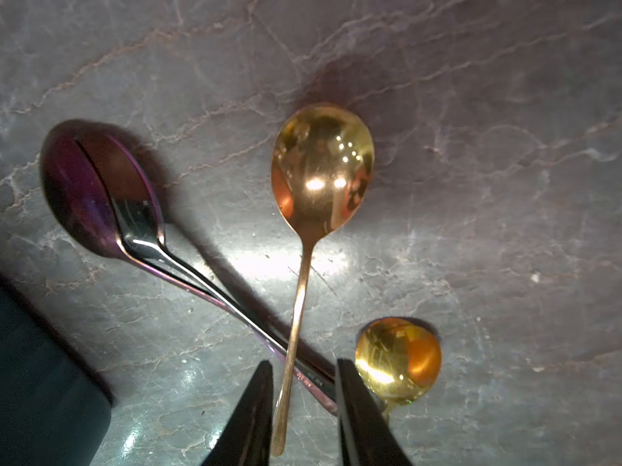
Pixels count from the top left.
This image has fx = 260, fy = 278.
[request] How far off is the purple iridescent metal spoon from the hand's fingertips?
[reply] 10.3 cm
